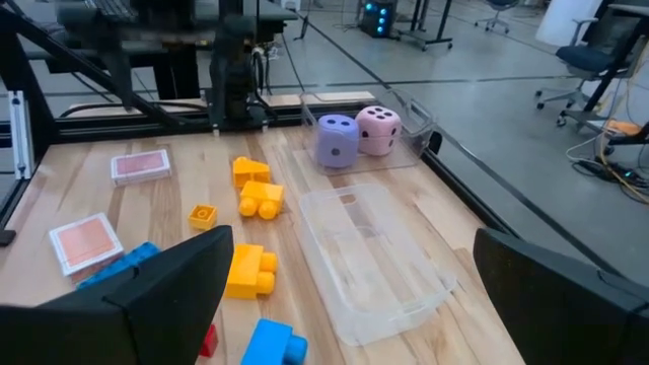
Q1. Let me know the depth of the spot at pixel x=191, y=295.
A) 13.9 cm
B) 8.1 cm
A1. B

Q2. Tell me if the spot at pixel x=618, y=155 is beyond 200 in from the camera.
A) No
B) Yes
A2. A

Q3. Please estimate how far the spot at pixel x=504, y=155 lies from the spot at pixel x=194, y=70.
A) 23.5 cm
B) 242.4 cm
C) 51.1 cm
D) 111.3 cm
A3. B

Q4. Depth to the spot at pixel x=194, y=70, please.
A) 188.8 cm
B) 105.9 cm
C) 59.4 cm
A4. B

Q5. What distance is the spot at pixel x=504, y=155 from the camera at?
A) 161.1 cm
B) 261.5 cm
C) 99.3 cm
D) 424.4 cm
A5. B

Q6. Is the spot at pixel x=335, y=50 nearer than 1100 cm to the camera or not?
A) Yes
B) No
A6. A

